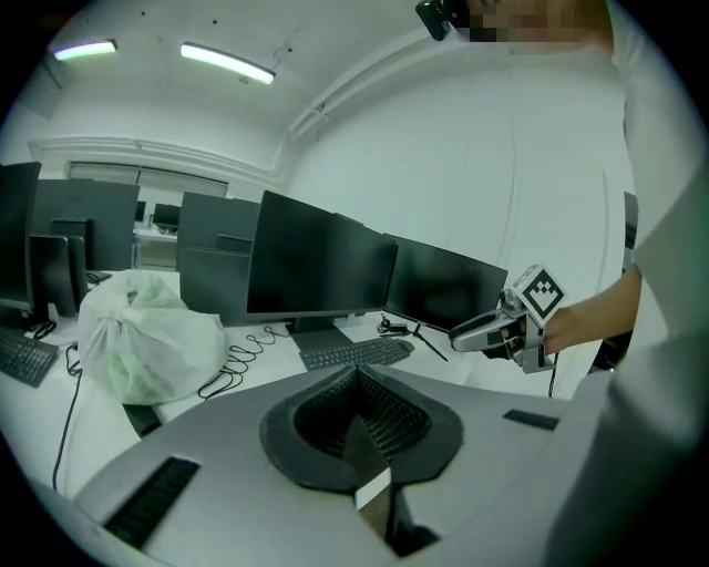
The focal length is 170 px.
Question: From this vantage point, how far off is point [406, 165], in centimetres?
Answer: 107.5 cm

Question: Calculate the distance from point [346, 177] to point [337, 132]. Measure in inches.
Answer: 40.3 in

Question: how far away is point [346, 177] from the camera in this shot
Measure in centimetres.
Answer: 158.5 cm

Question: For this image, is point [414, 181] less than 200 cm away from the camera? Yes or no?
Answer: yes

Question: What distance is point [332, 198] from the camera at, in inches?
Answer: 67.8 in

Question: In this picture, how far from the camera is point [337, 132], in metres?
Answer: 1.836 m

